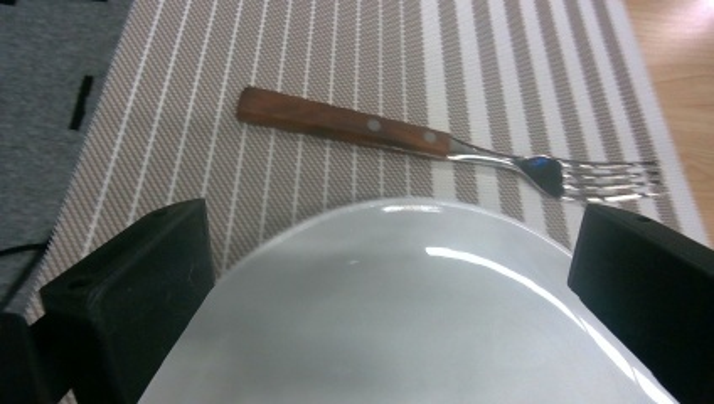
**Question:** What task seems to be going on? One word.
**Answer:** Table-setting

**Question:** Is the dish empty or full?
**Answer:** It looks empty

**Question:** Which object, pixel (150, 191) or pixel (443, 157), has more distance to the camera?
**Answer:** pixel (443, 157)

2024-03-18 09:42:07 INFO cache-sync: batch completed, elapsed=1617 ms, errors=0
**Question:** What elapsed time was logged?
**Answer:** 1617 ms

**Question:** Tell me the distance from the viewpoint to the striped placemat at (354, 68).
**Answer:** 7.4 inches

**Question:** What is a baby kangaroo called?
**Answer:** A joey

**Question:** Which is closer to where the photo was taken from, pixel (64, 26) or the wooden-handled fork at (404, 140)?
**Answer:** the wooden-handled fork at (404, 140)

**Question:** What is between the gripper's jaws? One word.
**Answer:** Plate

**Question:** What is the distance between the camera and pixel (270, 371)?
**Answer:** 4.9 inches

